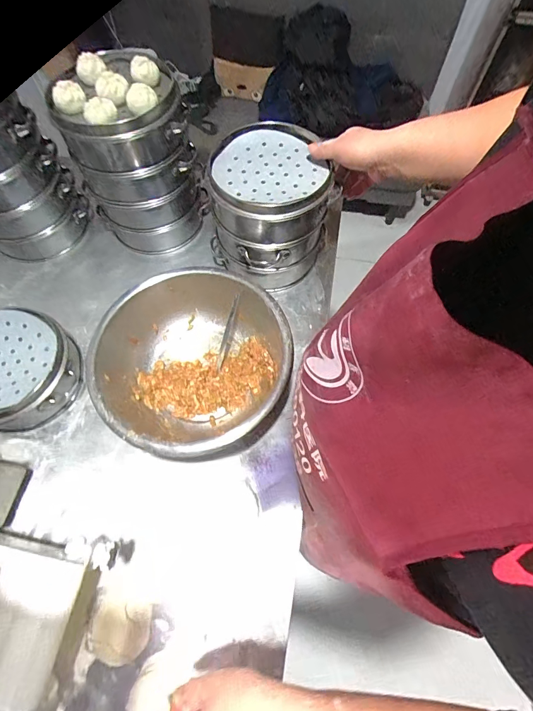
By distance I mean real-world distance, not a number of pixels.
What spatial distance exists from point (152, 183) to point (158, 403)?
0.372 m

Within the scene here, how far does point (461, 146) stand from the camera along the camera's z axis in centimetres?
46.2

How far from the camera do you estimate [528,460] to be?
5.70 inches

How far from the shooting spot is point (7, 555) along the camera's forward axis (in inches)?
15.75

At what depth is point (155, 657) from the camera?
1.476 feet

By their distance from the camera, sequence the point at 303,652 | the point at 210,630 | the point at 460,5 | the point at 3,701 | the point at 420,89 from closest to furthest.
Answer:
the point at 3,701
the point at 210,630
the point at 303,652
the point at 460,5
the point at 420,89

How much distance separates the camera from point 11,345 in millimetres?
578

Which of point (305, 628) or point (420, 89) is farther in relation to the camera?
point (420, 89)

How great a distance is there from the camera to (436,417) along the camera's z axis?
0.605ft

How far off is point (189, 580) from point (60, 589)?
6.67 inches

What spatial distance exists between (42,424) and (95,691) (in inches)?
14.51

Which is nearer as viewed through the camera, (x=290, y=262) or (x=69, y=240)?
(x=290, y=262)

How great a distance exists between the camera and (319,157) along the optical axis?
0.544 meters

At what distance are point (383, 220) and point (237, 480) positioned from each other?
65.43 inches

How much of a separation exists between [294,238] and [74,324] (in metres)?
0.428

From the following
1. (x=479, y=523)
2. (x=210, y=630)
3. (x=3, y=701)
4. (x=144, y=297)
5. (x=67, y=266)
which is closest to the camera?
(x=479, y=523)

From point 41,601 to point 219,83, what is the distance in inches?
84.62

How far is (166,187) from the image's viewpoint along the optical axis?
64.1cm

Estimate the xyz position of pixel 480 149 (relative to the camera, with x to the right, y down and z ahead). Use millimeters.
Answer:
(278, -269, 466)

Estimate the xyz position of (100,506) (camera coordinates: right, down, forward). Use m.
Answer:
(-0.251, 0.228, 0.543)

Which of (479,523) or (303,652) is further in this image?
(303,652)

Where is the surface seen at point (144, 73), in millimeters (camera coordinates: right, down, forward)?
(-182, -419, 532)

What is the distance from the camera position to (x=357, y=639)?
39.81 inches
